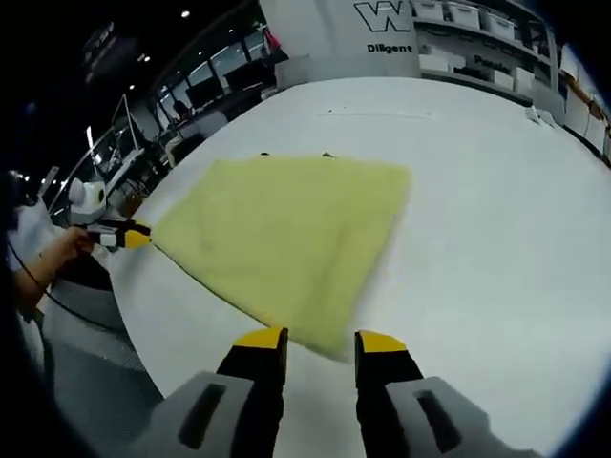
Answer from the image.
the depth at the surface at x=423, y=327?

11.7 cm

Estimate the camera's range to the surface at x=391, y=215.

18.3 cm

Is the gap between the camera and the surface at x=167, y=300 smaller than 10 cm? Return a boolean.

False

